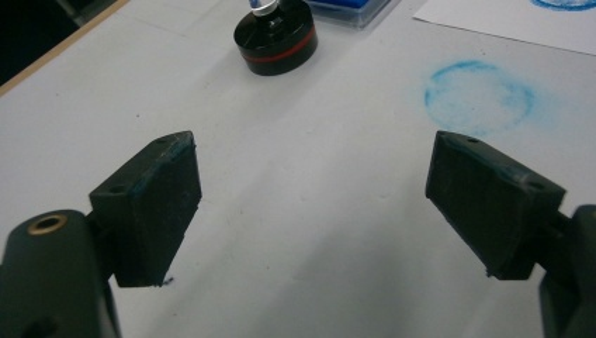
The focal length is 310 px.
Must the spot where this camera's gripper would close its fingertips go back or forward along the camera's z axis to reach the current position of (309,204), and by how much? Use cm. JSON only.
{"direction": "forward", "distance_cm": 3.3}

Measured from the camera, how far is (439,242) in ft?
0.38

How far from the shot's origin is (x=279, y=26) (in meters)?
0.19

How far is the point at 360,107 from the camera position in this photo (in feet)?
0.54

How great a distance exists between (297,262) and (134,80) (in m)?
0.21

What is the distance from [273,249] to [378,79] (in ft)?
0.36

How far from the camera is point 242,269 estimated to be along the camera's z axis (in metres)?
0.13

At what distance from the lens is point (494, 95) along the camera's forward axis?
145 millimetres

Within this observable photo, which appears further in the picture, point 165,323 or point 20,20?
point 20,20

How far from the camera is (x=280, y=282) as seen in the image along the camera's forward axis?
125 mm

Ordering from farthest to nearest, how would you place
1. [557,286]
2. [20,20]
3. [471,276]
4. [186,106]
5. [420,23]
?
1. [20,20]
2. [186,106]
3. [420,23]
4. [471,276]
5. [557,286]

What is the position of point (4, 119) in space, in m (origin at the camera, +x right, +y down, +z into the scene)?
(-0.271, -0.046, 0.280)

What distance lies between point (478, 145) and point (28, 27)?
1713 millimetres

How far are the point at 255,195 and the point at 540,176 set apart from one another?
0.373 ft

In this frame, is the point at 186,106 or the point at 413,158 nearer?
the point at 413,158

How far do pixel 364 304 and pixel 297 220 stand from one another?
45mm

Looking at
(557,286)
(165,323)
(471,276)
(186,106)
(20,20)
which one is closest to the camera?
(557,286)

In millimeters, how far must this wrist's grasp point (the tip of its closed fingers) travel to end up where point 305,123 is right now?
65

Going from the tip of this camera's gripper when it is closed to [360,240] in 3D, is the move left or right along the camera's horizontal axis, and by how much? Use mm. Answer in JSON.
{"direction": "right", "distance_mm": 21}

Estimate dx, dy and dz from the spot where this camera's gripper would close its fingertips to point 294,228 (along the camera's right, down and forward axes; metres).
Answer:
(-0.007, 0.031, 0.029)

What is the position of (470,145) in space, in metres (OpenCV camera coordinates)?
(0.050, -0.007, 0.088)

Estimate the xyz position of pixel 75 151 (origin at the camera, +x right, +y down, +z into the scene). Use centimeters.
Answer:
(-16.1, -1.3, 21.8)

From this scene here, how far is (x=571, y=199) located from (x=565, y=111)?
4.3 cm

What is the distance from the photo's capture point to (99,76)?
0.27 meters

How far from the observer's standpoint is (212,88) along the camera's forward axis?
8.39 inches

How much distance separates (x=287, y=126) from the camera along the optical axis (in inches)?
6.78
